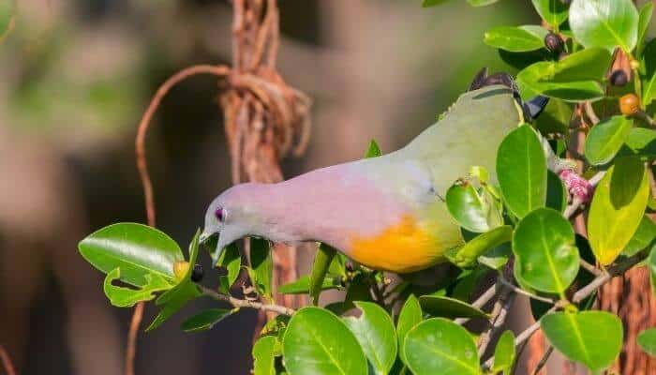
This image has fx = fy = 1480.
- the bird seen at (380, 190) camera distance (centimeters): 92
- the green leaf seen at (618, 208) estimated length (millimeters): 61
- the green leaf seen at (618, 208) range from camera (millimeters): 824
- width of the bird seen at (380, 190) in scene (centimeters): 7
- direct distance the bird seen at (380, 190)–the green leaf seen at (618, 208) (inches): 6
